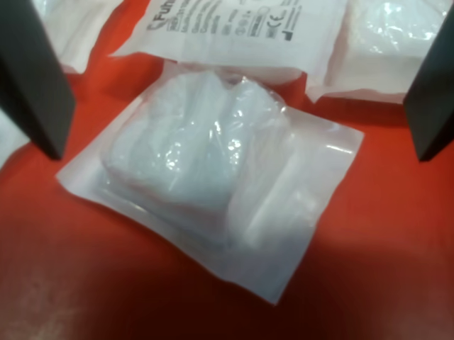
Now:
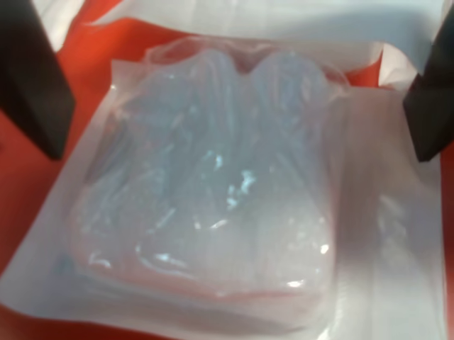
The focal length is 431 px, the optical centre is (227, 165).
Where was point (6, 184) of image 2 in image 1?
[60, 162]
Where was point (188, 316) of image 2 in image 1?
[191, 228]
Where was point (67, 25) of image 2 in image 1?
[87, 53]
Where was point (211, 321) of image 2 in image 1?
[204, 230]
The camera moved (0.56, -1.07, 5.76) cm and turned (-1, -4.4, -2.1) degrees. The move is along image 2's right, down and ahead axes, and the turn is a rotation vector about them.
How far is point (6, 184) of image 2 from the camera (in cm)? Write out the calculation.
Same point in image 1: (60, 162)
Lens distortion: small
Corrected for the turn = (60, 162) rotated by (1, 4.4, 2.1) degrees = (97, 149)
Shift in x = 97 - 6 = 91 px
Pixels from centre = 97 - 227 = -130 px
Depth = (focal length × move right - pixels from centre × move ahead) / shift = (431 × 0.56 - (-130) × 5.76) / 91 = (241.36 - (-748.8)) / 91 = 990.16 / 91 = 10.9 cm
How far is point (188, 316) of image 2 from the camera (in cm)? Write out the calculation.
Same point in image 1: (191, 228)
Lens distortion: small
Corrected for the turn = (191, 228) rotated by (1, 4.4, 2.1) degrees = (222, 219)
Shift in y = 219 - 316 = -97 px
Pixels from centre = 219 - 165 = 54 px
Depth = (focal length × move down - pixels from centre × move ahead) / shift = (431 × (-1.07) - 54 × 5.76) / (-97) = (-461.17 - 311.04) / (-97) = -772.21 / (-97) = 8.0 cm
